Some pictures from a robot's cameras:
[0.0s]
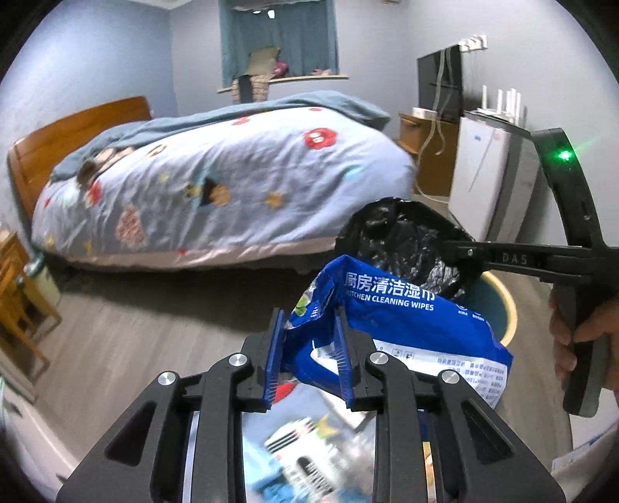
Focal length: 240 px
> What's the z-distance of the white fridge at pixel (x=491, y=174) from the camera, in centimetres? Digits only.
68.9
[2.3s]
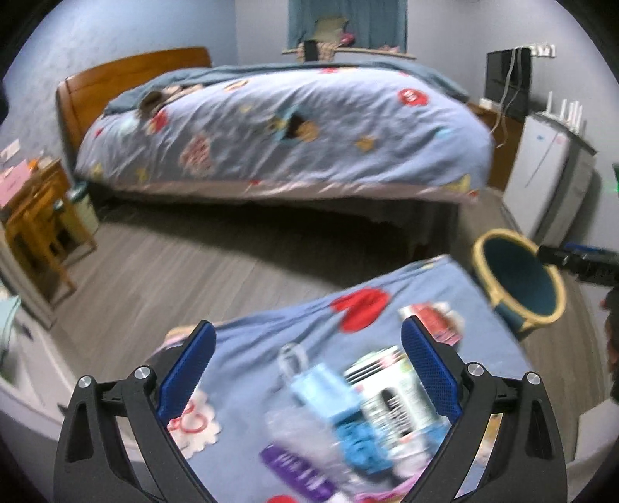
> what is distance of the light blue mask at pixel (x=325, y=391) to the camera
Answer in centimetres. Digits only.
23.6
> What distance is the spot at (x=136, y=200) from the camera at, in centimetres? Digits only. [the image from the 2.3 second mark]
100.5
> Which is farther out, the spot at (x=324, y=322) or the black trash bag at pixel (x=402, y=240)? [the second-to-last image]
black trash bag at pixel (x=402, y=240)
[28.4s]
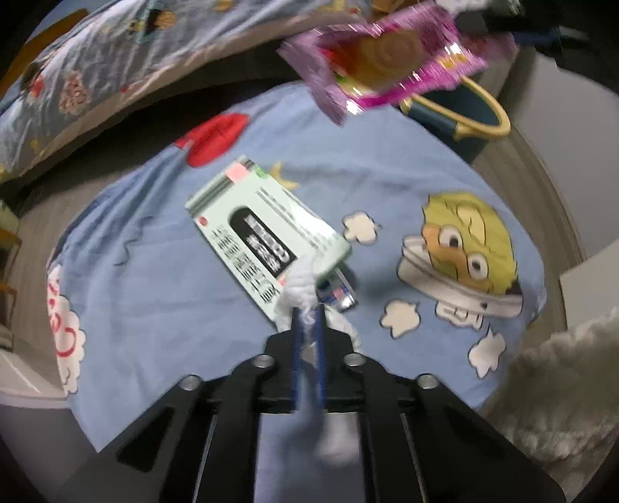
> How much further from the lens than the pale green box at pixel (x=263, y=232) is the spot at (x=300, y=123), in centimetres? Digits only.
7.9
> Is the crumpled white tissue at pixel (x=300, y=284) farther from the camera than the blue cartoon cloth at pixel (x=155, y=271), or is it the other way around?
blue cartoon cloth
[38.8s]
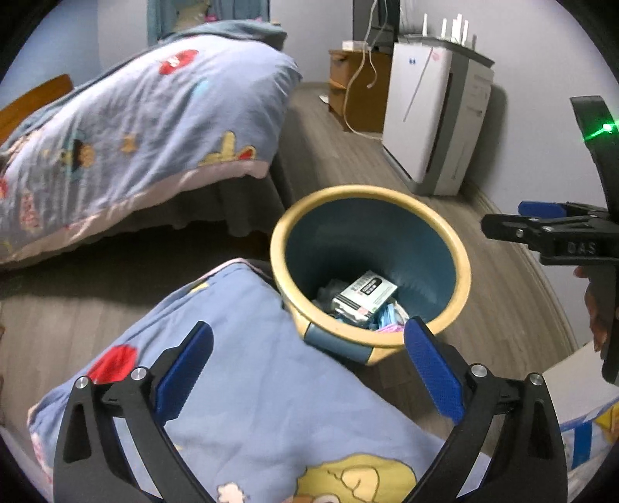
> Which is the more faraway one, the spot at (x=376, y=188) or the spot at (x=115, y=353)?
spot at (x=376, y=188)
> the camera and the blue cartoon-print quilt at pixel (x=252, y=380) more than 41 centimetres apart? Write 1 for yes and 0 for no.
0
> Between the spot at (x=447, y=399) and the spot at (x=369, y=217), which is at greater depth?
spot at (x=369, y=217)
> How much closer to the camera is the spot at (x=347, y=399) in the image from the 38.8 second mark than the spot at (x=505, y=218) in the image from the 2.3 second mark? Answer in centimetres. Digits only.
73.1
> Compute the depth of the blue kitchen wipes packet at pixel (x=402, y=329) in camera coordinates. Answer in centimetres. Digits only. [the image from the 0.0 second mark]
12.6
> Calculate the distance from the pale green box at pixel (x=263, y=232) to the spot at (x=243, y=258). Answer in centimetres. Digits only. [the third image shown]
2.3
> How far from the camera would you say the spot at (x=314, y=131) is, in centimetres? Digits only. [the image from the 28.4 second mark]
23.9
